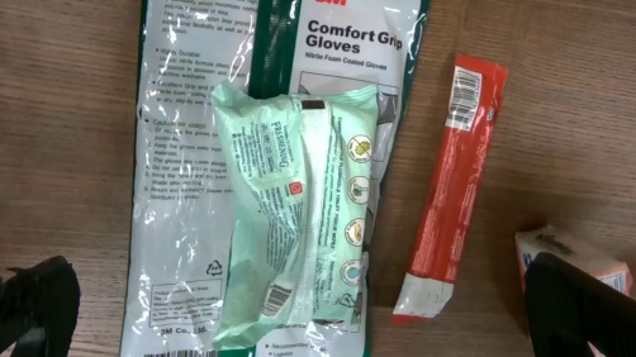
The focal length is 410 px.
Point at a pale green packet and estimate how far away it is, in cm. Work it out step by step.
Location: (294, 137)
Endpoints: (295, 95), (295, 323)
Size in the image = 323 − 95 = 228 px
True size ≈ 10.9 cm
Distance = focal length × true size / size in the image = 410 × 10.9 / 228 = 19.6 cm
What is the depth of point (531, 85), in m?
0.233
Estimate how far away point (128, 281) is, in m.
0.196
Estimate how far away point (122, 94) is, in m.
0.207
